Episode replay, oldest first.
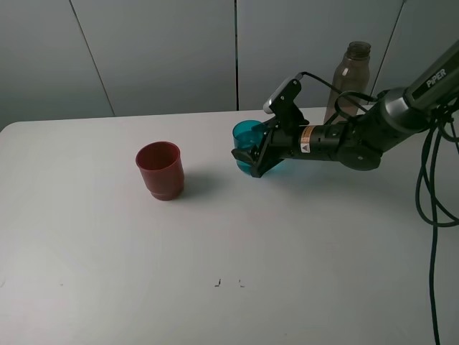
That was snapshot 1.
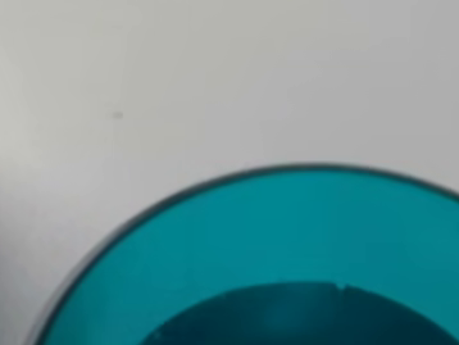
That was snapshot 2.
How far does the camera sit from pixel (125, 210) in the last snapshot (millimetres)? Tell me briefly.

I'd say 222 millimeters.

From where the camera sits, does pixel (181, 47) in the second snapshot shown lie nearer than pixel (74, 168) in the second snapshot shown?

No

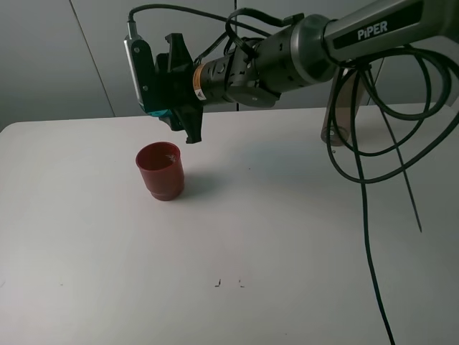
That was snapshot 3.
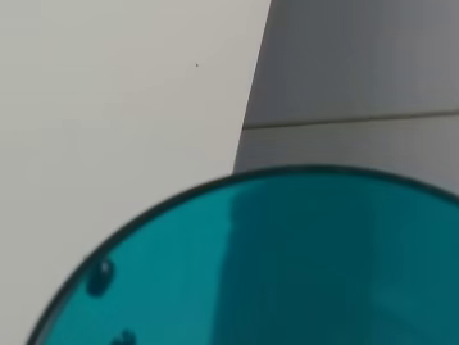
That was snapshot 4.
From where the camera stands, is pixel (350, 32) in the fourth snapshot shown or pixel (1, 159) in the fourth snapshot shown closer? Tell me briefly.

Looks like pixel (1, 159) in the fourth snapshot shown.

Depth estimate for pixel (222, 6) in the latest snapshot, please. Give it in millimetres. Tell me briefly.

Maybe 380 millimeters.

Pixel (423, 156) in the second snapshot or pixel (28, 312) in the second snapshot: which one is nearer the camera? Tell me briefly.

Pixel (28, 312) in the second snapshot is the nearer one.

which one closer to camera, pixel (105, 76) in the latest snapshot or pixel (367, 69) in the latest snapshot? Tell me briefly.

Should be pixel (105, 76) in the latest snapshot.

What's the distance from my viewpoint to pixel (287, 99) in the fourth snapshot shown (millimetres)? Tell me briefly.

Maybe 545 millimeters.

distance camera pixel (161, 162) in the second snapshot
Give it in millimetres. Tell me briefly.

It's about 235 millimeters away.

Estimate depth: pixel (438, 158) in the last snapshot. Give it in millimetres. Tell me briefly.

Estimated at 467 millimeters.

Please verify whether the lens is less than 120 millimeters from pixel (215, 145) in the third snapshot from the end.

No

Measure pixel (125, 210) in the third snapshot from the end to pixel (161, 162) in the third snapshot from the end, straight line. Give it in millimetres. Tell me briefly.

Straight line: 21 millimeters.

